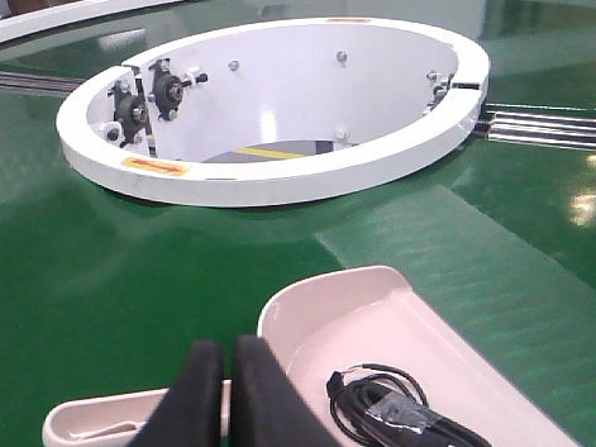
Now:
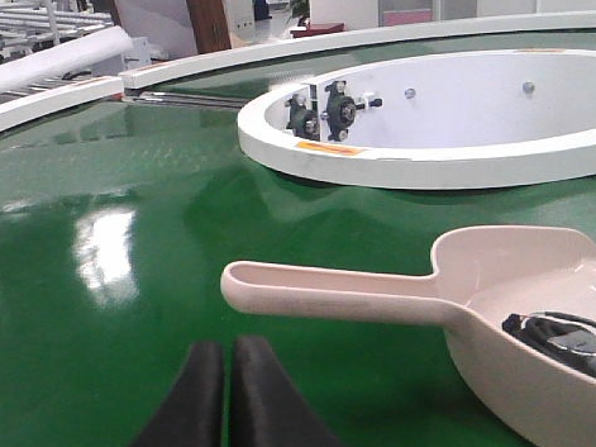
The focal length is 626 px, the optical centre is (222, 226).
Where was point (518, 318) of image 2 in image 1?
[339, 376]
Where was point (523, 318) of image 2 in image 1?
[343, 375]
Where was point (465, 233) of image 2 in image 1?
[290, 293]
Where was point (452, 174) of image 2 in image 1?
[275, 190]
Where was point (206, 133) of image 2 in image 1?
[25, 130]
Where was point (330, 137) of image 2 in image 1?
[160, 117]
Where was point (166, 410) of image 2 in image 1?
on the gripper
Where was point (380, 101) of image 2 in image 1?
[205, 76]
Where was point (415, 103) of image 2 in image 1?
[240, 75]
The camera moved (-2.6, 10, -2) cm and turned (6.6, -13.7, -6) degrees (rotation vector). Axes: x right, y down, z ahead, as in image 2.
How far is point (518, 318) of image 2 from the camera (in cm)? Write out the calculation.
In image 1: (339, 376)
Lens distortion: small
Without the rotation = (339, 376) rotated by (-6.6, 13.7, 6) degrees = (489, 491)
Shift in y = 491 - 318 = 173 px
Pixels from centre = 491 - 226 = 265 px
Depth = (focal length * move down - pixels from centre * move ahead) / shift = (626 * 10 - 265 * (-2)) / 173 = (6260 - (-530)) / 173 = 6790 / 173 = 39.2 cm
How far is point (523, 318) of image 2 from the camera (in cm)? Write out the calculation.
In image 1: (343, 375)
Lens distortion: small
Without the rotation = (343, 375) rotated by (-6.6, 13.7, 6) degrees = (494, 491)
Shift in y = 491 - 318 = 173 px
Pixels from centre = 491 - 226 = 265 px
Depth = (focal length * move down - pixels from centre * move ahead) / shift = (626 * 10 - 265 * (-2)) / 173 = (6260 - (-530)) / 173 = 6790 / 173 = 39.2 cm
